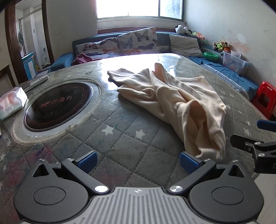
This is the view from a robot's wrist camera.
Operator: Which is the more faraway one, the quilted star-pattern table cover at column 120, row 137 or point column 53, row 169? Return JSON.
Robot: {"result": "quilted star-pattern table cover at column 120, row 137"}
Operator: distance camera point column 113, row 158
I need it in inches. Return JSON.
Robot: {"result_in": 7.7}
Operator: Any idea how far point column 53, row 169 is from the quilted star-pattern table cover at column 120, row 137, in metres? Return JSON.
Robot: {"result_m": 0.155}
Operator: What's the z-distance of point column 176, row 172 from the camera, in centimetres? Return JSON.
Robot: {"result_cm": 17.7}
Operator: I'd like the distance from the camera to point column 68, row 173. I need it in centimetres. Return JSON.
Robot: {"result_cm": 7.7}
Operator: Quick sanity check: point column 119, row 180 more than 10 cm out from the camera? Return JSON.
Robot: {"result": true}
